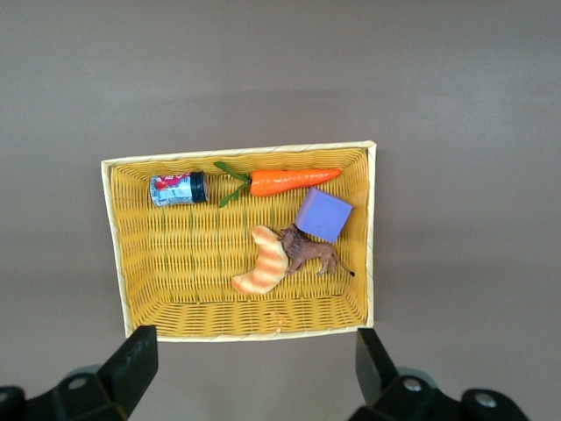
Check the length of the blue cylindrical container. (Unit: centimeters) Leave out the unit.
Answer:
8.4
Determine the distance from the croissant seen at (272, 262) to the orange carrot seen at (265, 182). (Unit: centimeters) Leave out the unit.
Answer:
12.7
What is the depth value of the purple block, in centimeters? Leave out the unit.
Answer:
49.4
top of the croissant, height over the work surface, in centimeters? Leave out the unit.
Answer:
3.7
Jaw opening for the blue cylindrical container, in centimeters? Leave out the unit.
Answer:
4.2
